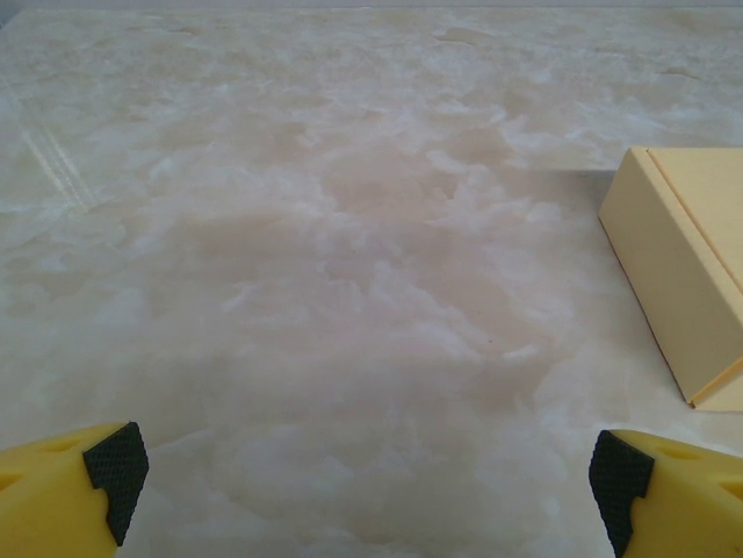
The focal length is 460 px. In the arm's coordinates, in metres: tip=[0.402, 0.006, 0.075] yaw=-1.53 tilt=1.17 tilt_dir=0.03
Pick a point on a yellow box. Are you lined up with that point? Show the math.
Yellow box: pixel (671, 209)
Where the gripper would land, going straight down: (360, 524)
Gap right in the picture ~ 0.116 m
Gap up in the picture ~ 0.098 m
Picture right, in the arm's axes = (cos(yaw), sin(yaw)) = (cos(-1.53), sin(-1.53)) = (0.041, -0.999)
Picture up, in the arm's axes = (-sin(yaw), cos(yaw)) = (0.999, 0.041)
Move = gap right * picture right + gap up * picture up = 0.116 * (0.041, -0.999) + 0.098 * (0.999, 0.041) = (0.103, -0.112) m
New position = tip + move = (0.402, 0.006) + (0.103, -0.112) = (0.505, -0.106) m
Distance to move = sqrt(0.103**2 + (-0.112)**2) = 0.152 m
Lined up (within 0.02 m)? 0.152 >= 0.02, so no
